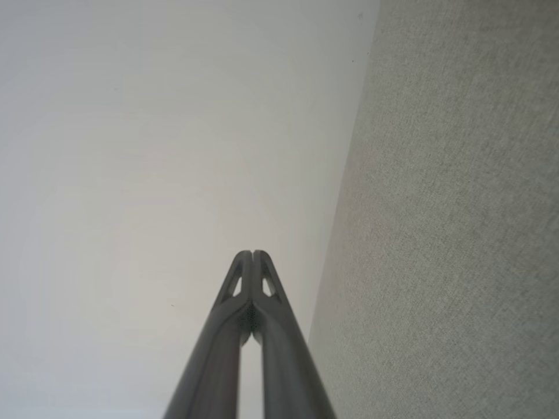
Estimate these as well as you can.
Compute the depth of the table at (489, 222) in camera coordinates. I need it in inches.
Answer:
5.9 in
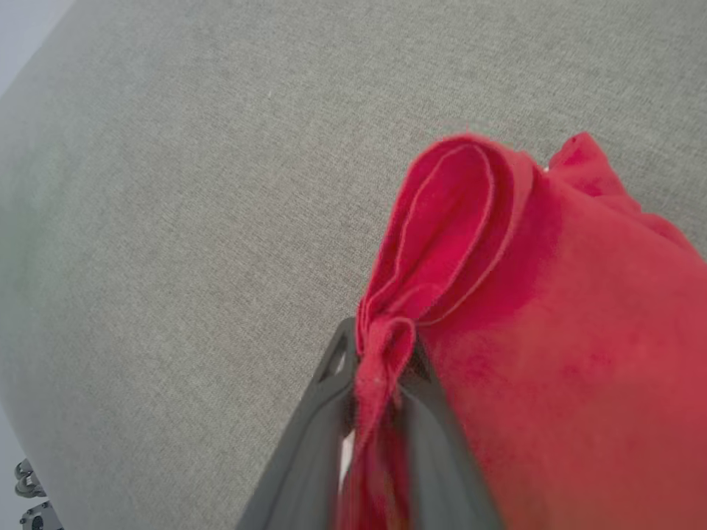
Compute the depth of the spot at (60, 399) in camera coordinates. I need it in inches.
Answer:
8.6 in
